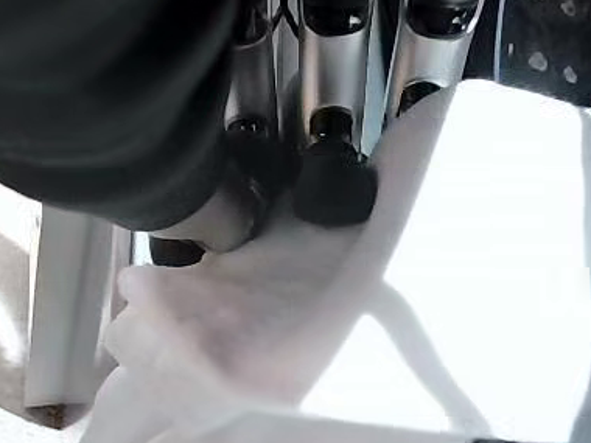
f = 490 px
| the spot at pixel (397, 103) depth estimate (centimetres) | 12.5 |
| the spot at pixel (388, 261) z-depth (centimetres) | 8.9 |
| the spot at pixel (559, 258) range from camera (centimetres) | 9.7 |
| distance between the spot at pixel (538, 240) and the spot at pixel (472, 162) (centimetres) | 2.0 |
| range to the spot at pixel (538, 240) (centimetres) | 9.6 |
